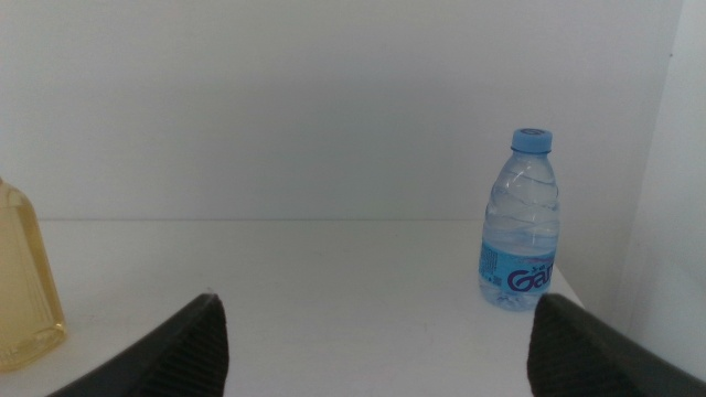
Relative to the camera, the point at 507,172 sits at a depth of 17.5 in.
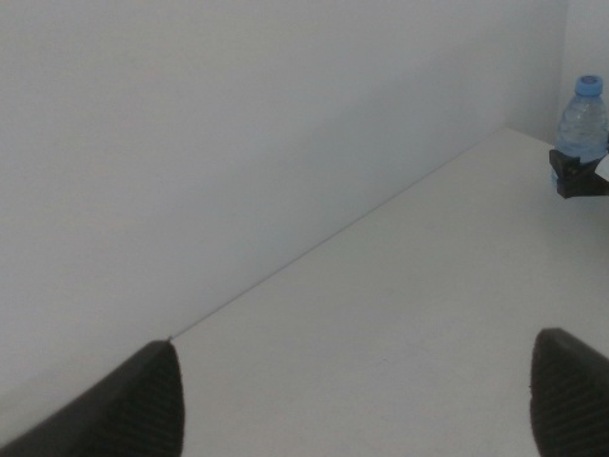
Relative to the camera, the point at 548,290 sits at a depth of 26.5 in.
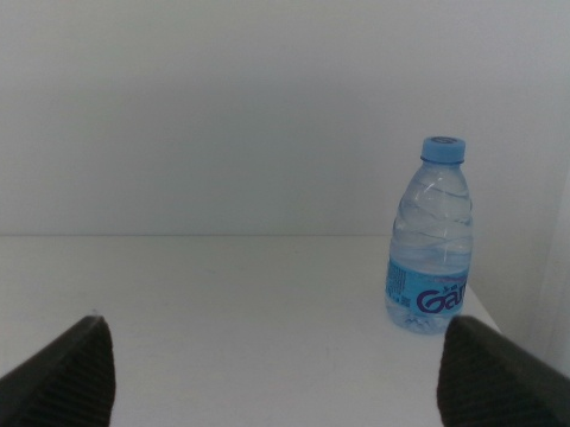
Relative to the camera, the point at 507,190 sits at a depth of 25.6 in.
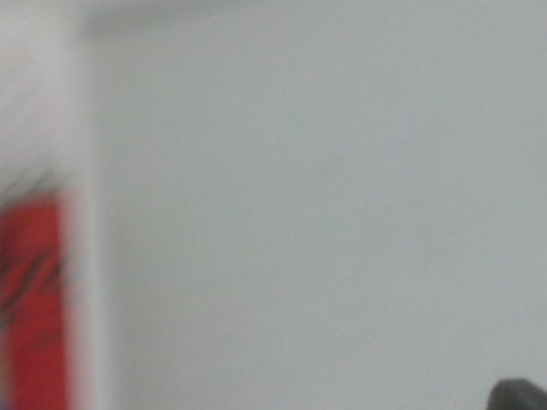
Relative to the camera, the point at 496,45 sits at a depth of 18.7 in.
